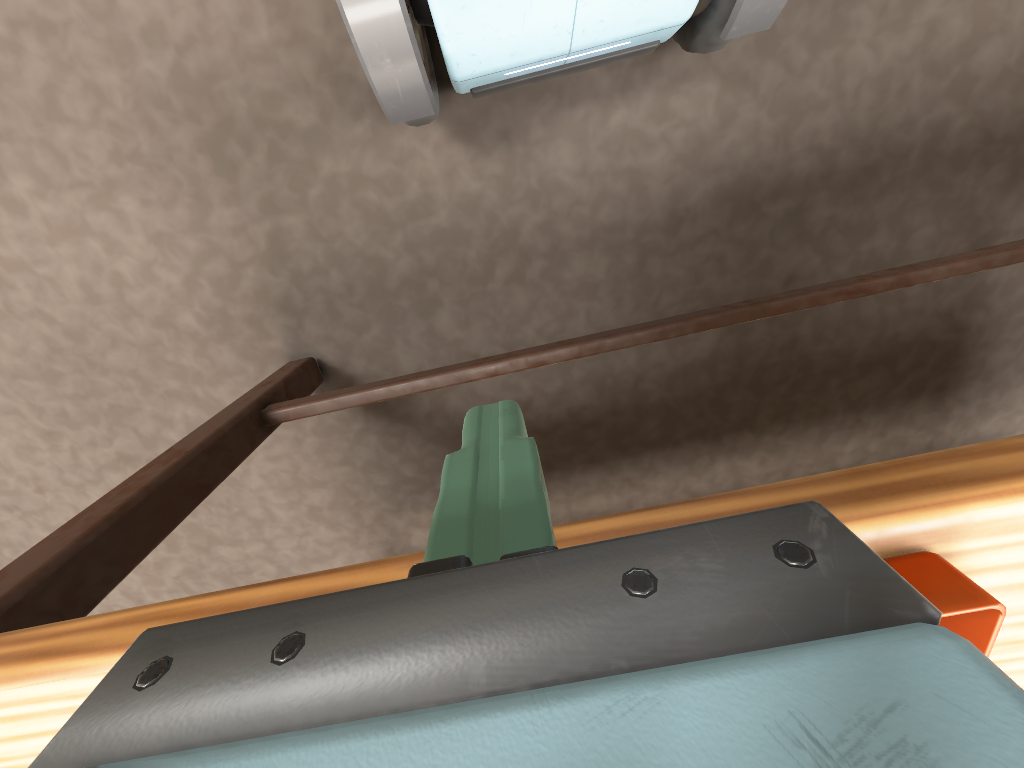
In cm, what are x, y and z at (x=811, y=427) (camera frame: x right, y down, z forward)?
(79.4, 11.5, 106.4)

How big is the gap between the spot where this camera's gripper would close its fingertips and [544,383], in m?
0.840

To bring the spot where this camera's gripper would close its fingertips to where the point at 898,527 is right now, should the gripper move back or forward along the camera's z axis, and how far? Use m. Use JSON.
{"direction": "forward", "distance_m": 0.057}

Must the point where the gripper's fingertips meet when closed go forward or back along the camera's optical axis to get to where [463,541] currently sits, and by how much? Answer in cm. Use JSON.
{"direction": "back", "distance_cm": 6.6}

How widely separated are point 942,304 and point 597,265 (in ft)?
2.718

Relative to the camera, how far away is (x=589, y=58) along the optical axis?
0.604m

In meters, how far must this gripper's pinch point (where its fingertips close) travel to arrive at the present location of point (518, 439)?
0.034

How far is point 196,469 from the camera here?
1.834 feet

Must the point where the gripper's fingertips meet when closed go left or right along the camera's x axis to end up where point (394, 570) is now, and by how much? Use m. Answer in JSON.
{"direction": "left", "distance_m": 0.066}

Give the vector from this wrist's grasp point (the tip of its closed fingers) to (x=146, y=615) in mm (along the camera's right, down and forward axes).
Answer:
(-228, 132, 105)

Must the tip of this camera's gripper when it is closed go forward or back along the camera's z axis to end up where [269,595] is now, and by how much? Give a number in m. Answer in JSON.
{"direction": "forward", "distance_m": 0.097}

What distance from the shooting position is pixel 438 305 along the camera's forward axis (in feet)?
2.961

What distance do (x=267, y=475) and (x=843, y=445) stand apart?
5.089 ft

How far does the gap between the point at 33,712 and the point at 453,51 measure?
712mm

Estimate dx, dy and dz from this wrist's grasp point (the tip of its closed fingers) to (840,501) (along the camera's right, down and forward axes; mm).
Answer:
(186, 49, 69)

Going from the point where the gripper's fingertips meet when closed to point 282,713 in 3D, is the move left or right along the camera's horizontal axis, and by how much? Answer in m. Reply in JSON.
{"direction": "left", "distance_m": 0.022}

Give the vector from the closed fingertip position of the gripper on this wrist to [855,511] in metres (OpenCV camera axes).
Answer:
(0.189, 0.052, 0.063)

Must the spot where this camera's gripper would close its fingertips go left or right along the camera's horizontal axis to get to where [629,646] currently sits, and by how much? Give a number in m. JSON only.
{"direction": "right", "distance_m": 0.019}

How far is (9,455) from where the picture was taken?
101.5 centimetres

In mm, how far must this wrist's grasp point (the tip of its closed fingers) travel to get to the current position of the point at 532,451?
41
